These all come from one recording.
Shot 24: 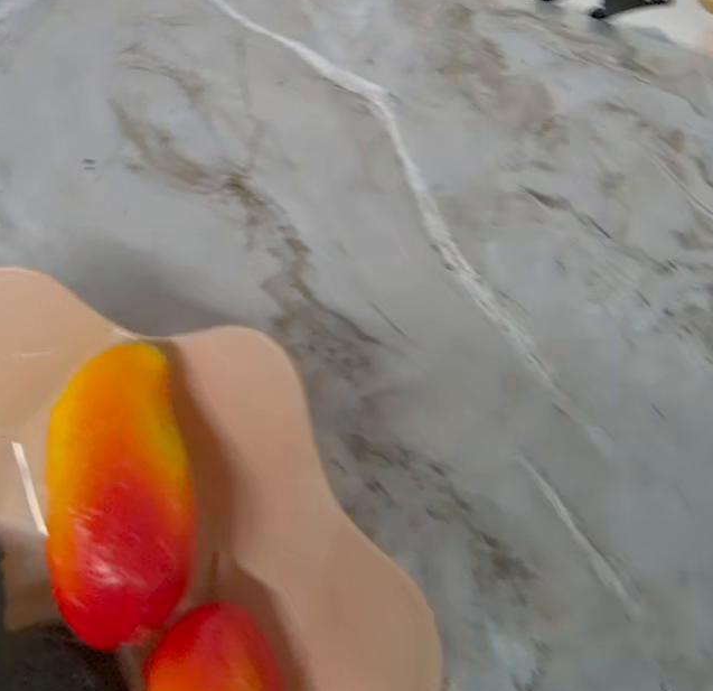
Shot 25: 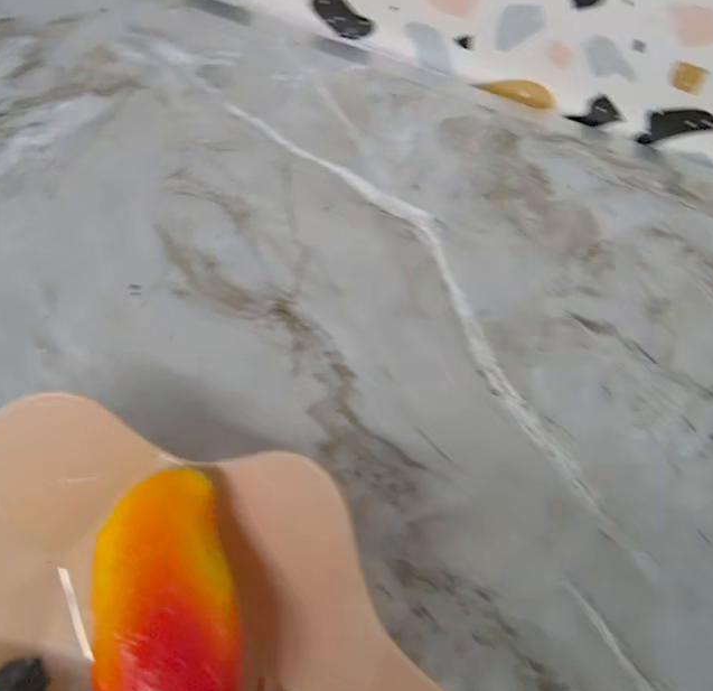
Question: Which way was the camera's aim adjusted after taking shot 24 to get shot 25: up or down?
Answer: up

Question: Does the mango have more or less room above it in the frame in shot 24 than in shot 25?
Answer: less

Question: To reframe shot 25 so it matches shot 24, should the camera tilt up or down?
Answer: down

